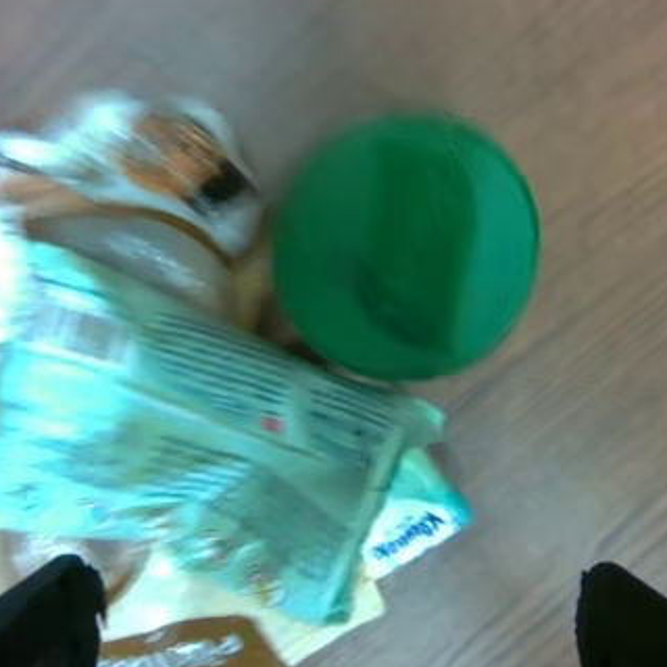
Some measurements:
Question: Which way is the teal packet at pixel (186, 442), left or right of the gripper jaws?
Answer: left

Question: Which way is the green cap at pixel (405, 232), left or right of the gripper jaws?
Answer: right

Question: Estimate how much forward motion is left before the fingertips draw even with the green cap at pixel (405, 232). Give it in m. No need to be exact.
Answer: 0.09 meters

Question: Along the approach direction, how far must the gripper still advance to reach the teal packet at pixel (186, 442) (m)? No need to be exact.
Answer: 0.09 meters

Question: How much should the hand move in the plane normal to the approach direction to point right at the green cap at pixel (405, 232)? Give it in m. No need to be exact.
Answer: right: 0.01 meters, then up: 0.03 meters

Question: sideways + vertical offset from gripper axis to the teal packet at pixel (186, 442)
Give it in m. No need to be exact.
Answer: left: 0.05 meters, then down: 0.03 meters

